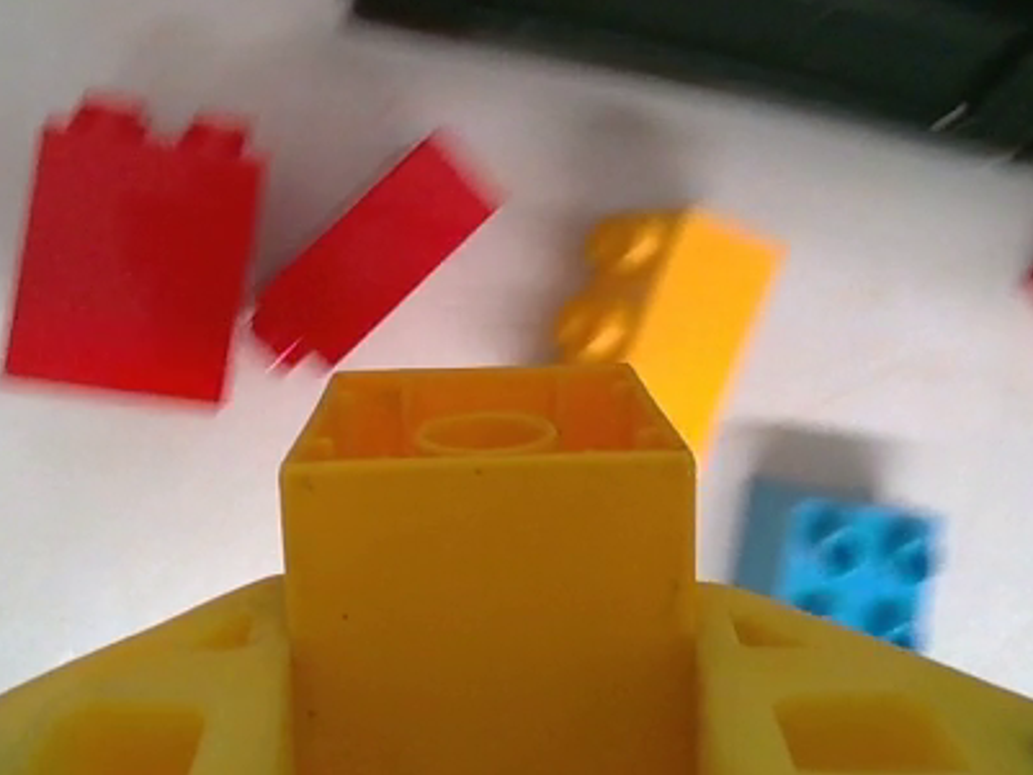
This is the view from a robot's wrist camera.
Quick check: is the tall red plastic brick seen at (140, 220) less than 4.6 centimetres wide? Format: JSON

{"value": true}

I'm trying to figure out the layout here. Is the tall red plastic brick seen at (140, 220) on the left or the right of the yellow lego seen at (668, 305) in the photo? Format: JSON

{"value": "left"}

